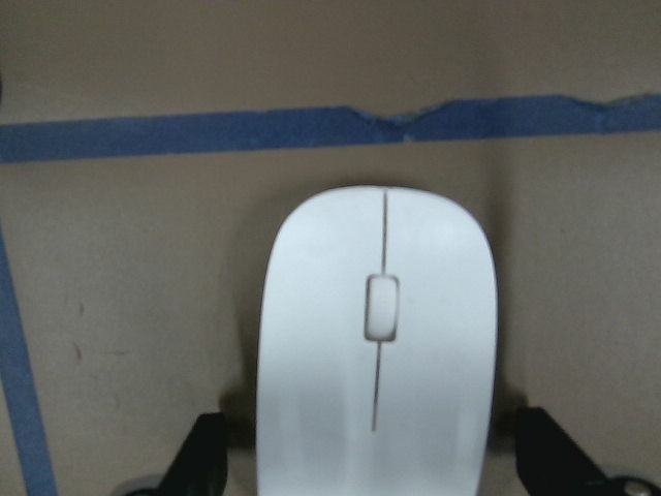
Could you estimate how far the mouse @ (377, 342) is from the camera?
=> Approximately 13.0 centimetres
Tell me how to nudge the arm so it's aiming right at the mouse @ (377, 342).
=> Right: 0.0 centimetres, then up: 3.5 centimetres
